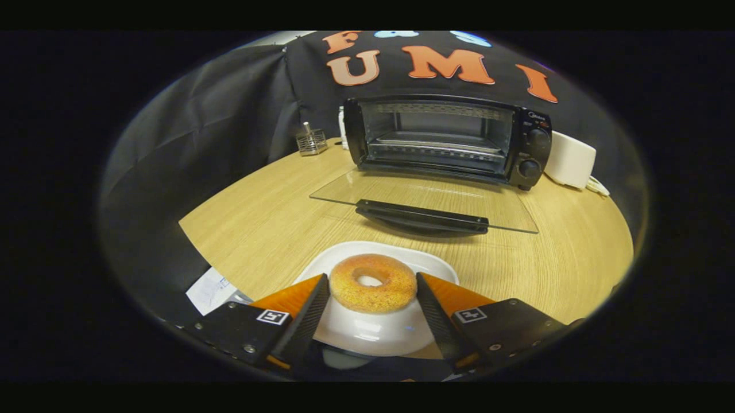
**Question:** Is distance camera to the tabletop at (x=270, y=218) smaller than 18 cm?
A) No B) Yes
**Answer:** A

